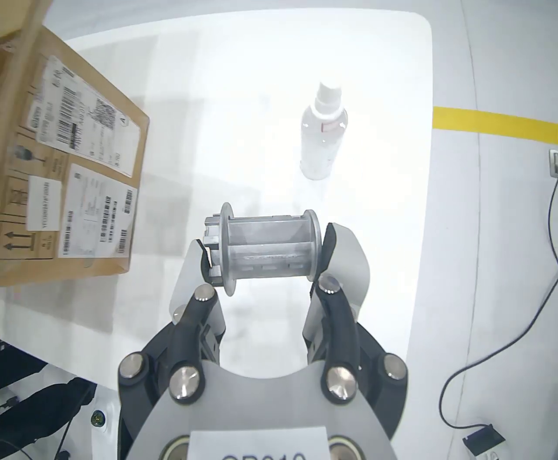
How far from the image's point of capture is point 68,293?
0.31 metres

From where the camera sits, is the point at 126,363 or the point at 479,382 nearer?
the point at 126,363

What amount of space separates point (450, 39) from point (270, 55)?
117.1 cm

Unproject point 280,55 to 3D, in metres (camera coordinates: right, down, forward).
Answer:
(0.005, -0.248, 0.289)

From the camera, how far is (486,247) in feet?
2.52

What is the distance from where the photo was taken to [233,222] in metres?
0.11

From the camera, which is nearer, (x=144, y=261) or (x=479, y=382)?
(x=144, y=261)

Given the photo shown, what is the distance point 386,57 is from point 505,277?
37.80 inches

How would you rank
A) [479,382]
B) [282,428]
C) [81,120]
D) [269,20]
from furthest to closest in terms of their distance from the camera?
[479,382]
[269,20]
[81,120]
[282,428]

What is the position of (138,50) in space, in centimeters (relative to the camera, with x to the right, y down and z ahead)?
(-22.9, -29.8, 32.4)

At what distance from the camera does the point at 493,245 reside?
2.512 feet

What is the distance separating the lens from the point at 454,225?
2.592 ft

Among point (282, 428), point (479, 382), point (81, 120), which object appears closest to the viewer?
point (282, 428)

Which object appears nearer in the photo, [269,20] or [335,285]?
[335,285]

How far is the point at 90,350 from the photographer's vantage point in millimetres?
298

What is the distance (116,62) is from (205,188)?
0.29 m

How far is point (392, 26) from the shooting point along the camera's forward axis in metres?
0.27

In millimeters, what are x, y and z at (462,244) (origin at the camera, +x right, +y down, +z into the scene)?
(710, 54, 781)

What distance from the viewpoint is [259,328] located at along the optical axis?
0.27 metres

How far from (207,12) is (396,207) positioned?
4.876 feet

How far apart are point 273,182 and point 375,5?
1.30 meters

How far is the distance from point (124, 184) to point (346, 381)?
34.3 centimetres

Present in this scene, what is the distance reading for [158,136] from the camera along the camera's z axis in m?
0.31
